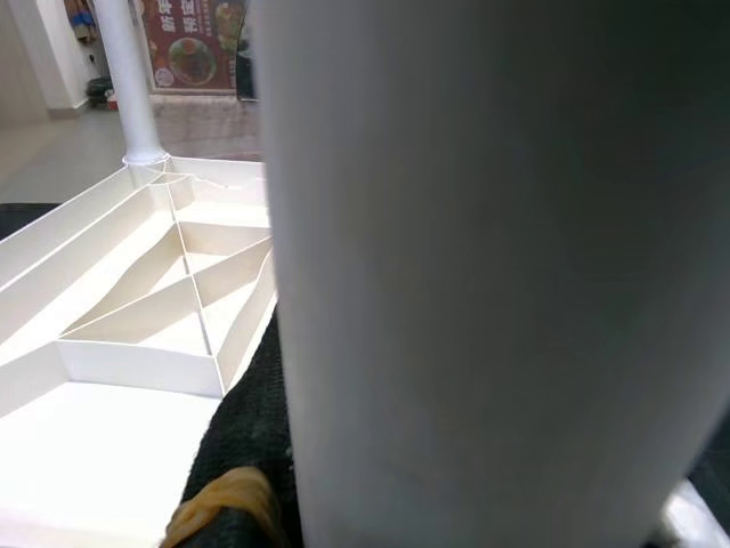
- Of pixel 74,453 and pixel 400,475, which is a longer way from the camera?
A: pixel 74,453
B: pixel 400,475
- A
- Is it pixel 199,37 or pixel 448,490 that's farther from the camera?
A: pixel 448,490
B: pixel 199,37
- B
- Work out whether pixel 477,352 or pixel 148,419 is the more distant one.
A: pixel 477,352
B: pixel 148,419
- B
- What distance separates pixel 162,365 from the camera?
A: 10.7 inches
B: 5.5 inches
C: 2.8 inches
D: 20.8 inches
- A
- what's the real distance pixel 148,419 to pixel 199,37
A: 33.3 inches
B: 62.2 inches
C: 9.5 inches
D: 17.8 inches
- A
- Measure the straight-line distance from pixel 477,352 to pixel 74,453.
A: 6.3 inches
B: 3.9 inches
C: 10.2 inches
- C
